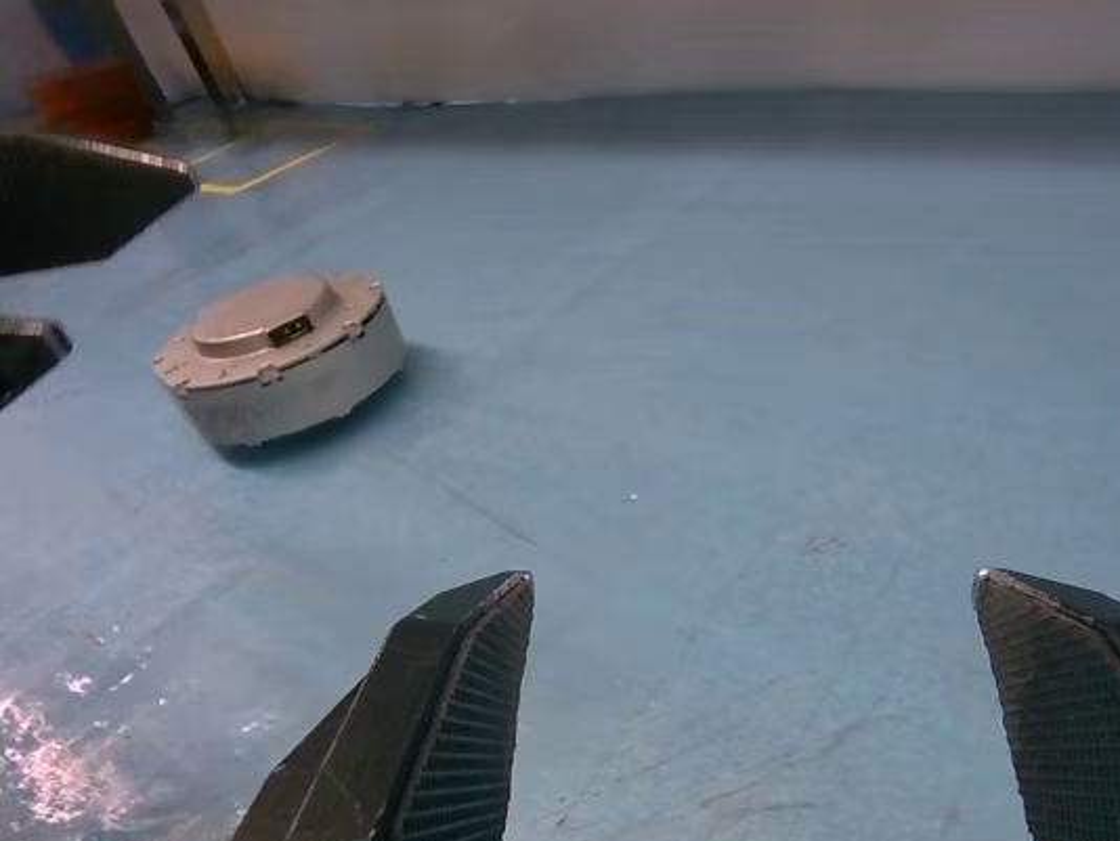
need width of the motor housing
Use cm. 9.2
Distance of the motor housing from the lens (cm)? 32.1
